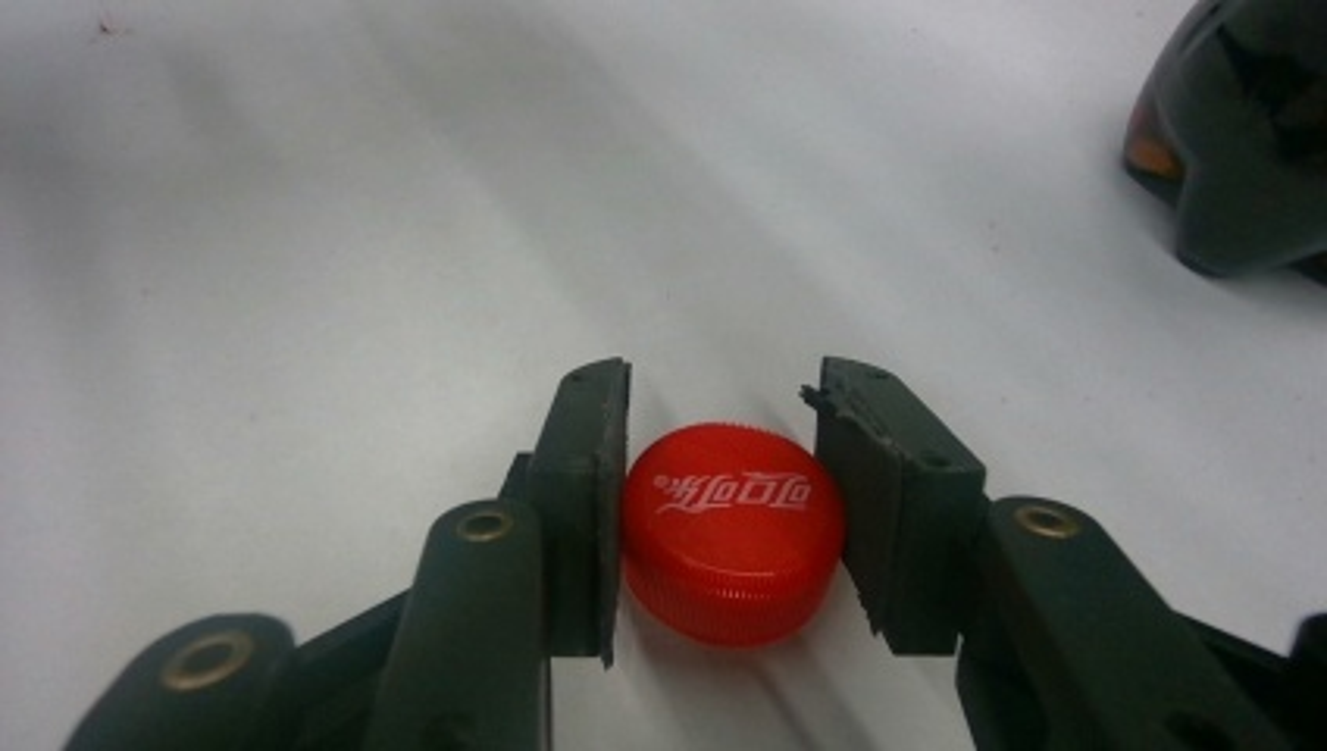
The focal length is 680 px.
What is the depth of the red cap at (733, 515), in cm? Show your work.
True size ≈ 2.6 cm
Endpoints: (733, 424), (733, 646)
Size in the image = 646 - 424 = 222 px
Depth = focal length * true size / size in the image = 680 * 2.6 / 222 = 8.0 cm
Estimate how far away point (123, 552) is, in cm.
10.6
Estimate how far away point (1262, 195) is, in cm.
11.0
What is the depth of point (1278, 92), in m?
0.103
